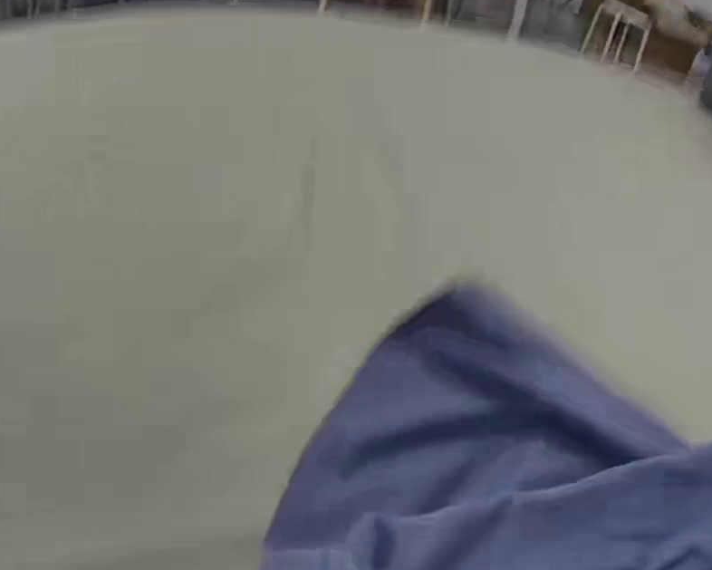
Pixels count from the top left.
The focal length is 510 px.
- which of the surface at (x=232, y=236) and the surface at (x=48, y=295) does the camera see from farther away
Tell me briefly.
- The surface at (x=232, y=236) is farther.
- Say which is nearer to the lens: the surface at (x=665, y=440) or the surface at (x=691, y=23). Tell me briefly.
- The surface at (x=665, y=440), it seems.
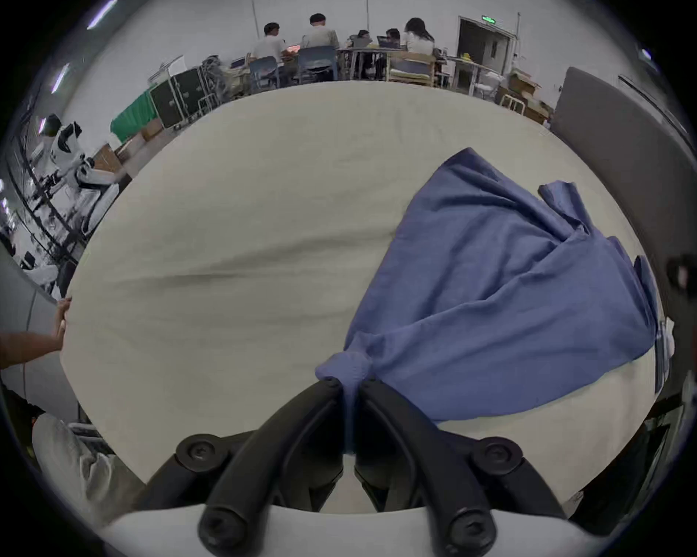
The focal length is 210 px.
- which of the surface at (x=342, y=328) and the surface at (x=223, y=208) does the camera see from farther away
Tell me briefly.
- The surface at (x=223, y=208) is farther.
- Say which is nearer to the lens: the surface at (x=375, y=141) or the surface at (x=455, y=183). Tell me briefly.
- The surface at (x=455, y=183), it seems.
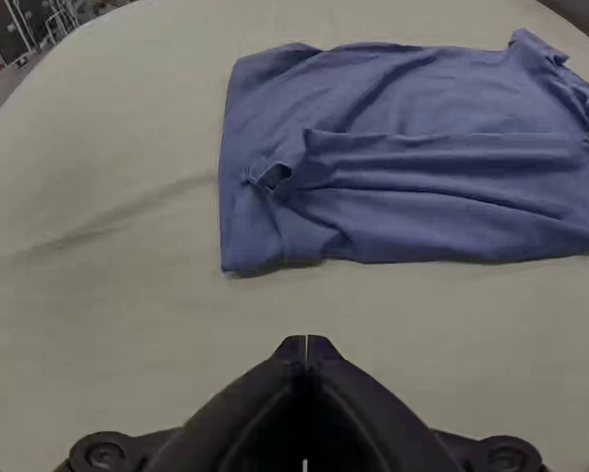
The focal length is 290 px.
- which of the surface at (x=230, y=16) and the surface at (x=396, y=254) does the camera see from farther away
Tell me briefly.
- The surface at (x=230, y=16) is farther.
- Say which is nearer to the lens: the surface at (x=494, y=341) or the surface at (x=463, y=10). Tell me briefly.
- The surface at (x=494, y=341), it seems.
